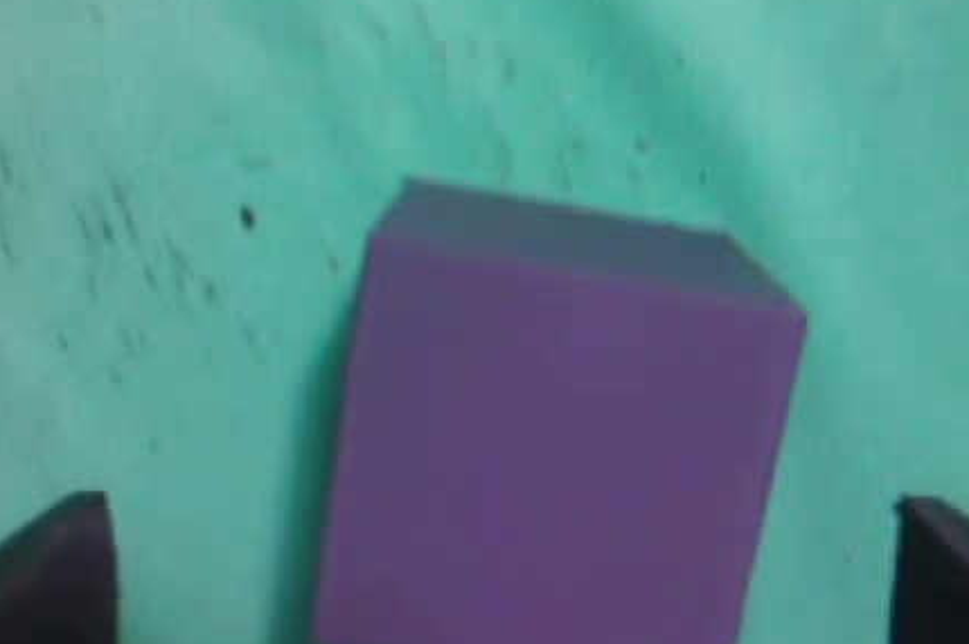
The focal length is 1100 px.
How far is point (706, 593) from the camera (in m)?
0.14
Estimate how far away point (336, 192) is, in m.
0.18
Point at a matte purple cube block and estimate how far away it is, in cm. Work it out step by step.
Position in the image: (569, 388)
Edges: (345, 413), (770, 484)
Span in pixels = √((770 - 345)² + (484 - 413)²) = 431 px
Real span ≈ 5.4 cm
Distance = focal length × real span / span in pixels = 1100 × 5.4 / 431 = 13.8 cm
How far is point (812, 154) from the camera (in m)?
0.18
